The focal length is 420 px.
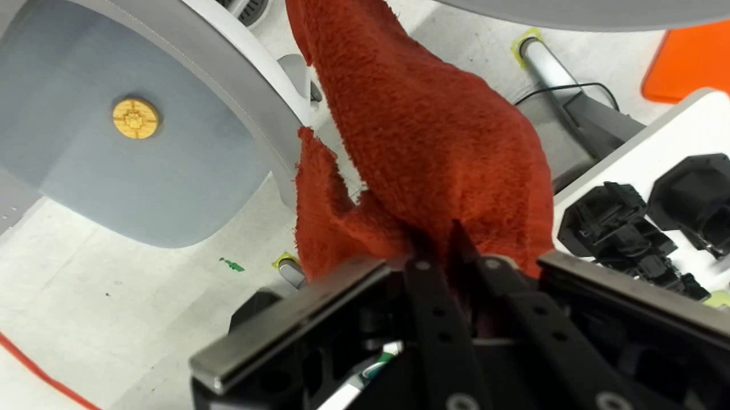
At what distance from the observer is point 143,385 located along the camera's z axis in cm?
176.5

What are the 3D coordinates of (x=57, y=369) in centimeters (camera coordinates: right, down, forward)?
(-119.9, 64.6, 163.9)

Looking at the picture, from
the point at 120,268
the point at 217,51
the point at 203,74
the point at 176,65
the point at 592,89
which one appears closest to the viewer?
the point at 217,51

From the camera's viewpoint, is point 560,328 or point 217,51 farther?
point 217,51

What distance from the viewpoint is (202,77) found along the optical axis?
34.2cm

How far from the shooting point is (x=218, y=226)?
0.880m

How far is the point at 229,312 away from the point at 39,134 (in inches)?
39.97

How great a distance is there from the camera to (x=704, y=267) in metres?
0.787

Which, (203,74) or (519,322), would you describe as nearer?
(519,322)

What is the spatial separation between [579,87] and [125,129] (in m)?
1.161

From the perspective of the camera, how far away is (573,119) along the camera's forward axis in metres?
1.234

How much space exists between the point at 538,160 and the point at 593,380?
9.9 cm

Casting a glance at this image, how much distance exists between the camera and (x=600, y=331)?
113mm

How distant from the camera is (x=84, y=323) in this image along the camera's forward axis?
154.2cm

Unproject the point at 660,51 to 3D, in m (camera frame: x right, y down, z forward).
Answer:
(0.859, -0.445, 1.213)

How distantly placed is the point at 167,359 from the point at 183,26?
1.732 metres

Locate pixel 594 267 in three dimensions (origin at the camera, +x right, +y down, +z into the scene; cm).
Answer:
(6.8, 1.9, 12.3)

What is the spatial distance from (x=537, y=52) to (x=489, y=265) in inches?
47.03

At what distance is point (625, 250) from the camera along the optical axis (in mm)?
612

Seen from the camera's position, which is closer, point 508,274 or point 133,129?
point 508,274

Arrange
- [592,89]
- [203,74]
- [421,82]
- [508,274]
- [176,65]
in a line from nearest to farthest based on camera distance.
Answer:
[508,274]
[421,82]
[203,74]
[176,65]
[592,89]

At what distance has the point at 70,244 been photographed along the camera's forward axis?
1372 mm

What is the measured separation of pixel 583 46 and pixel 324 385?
137.1cm
